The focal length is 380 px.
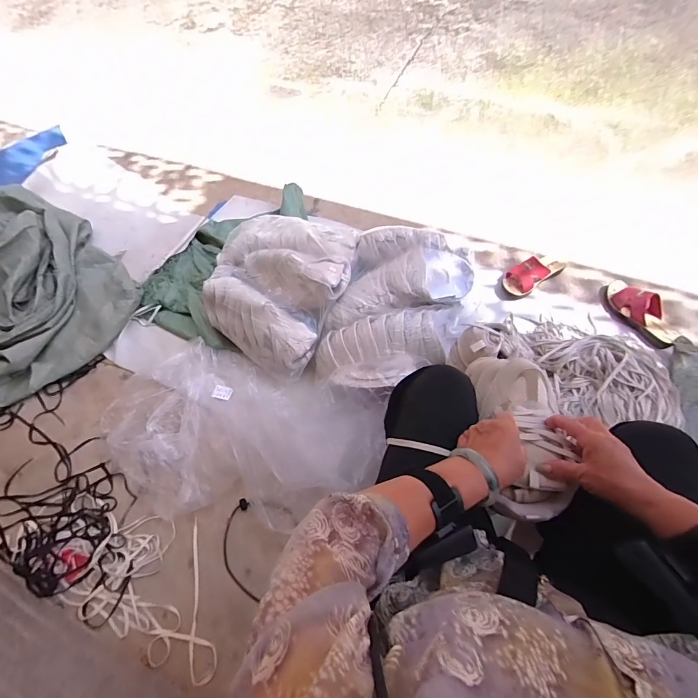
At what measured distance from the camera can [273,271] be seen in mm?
1036

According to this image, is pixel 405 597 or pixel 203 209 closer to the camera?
pixel 405 597

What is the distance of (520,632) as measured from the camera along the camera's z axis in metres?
0.259

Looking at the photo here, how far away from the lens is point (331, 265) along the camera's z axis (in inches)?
39.33

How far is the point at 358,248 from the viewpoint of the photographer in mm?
1140

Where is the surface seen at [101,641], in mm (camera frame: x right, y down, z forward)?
(-520, 612, 768)

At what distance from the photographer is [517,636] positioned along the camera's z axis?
0.254 meters

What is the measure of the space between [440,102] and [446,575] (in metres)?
2.074

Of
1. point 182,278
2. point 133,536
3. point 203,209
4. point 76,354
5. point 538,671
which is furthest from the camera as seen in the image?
point 203,209

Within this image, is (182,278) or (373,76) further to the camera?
(373,76)

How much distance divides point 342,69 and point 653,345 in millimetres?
1964

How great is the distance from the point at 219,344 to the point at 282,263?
29.2cm

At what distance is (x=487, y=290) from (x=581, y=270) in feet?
1.089

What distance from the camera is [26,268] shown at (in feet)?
3.725

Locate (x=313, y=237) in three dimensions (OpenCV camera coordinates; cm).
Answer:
(-10.3, -32.2, 107.7)

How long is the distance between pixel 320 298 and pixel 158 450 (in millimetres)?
570

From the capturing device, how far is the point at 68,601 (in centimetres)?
80.9

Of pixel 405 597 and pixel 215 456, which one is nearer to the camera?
pixel 405 597

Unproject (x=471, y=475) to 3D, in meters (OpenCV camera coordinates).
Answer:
(0.131, 0.136, 0.411)

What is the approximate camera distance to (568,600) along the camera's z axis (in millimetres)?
350

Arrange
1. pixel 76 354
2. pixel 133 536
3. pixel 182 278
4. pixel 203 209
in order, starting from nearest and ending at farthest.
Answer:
pixel 133 536, pixel 76 354, pixel 182 278, pixel 203 209

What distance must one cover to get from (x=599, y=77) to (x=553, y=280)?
61.70 inches

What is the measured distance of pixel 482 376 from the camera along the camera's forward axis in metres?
0.640
